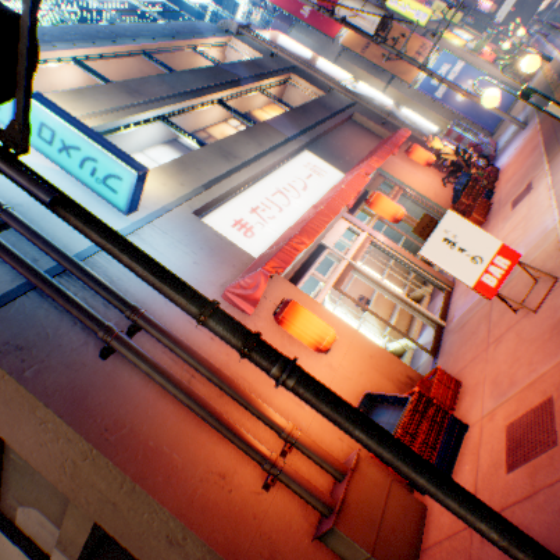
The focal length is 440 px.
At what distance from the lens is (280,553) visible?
497cm

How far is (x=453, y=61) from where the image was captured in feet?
73.7

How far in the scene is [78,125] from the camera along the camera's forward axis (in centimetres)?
725

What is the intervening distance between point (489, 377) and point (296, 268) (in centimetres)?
388

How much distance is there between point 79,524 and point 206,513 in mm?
3348

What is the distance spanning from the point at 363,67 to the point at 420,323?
16.5 metres

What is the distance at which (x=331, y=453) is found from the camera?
225 inches

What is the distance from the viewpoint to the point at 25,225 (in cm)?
603

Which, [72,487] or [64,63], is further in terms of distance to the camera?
[64,63]

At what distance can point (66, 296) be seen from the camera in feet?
18.2

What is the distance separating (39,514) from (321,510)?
246 inches

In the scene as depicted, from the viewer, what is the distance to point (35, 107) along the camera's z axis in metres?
7.28

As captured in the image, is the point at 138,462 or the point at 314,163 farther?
the point at 314,163

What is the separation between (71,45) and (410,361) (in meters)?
11.8

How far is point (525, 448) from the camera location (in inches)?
183

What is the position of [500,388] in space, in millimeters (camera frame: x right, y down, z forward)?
(2752, 1338, 5835)

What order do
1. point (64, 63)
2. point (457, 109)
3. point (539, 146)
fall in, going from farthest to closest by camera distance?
point (457, 109)
point (539, 146)
point (64, 63)

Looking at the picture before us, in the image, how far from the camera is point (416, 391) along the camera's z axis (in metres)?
6.02

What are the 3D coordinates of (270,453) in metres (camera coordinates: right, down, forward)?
(-0.13, 2.00, 5.30)

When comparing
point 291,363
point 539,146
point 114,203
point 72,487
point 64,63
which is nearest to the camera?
point 291,363

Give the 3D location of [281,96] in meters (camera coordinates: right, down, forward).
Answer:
(0.03, -7.63, 18.01)

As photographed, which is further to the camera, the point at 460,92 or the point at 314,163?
the point at 460,92

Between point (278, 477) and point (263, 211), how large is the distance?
6051 millimetres
